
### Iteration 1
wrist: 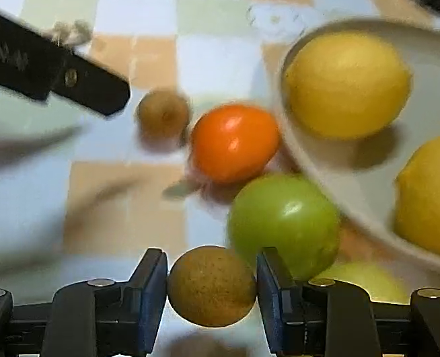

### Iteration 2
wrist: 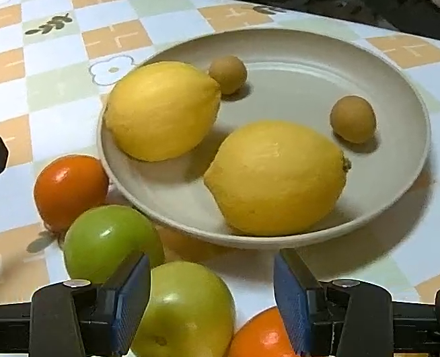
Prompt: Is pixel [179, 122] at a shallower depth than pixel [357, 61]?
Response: yes

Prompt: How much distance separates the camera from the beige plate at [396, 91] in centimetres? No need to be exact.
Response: roughly 31 centimetres

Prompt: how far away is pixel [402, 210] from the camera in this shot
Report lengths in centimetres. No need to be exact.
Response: roughly 27 centimetres

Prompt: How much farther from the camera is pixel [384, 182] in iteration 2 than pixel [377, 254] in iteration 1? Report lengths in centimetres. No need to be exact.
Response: 4 centimetres

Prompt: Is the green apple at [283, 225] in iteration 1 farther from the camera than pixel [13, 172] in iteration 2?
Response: no

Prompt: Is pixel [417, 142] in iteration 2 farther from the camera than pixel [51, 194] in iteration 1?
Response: yes

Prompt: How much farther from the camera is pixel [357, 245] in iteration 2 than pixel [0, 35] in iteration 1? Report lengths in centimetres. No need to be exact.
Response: 13 centimetres

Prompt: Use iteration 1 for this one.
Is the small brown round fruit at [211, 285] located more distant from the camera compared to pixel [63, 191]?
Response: no

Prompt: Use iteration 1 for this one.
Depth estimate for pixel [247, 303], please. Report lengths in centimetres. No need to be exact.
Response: roughly 14 centimetres

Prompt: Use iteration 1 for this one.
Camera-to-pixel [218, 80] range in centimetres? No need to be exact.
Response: roughly 30 centimetres

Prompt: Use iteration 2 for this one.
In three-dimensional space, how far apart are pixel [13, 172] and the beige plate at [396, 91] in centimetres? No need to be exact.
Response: roughly 25 centimetres

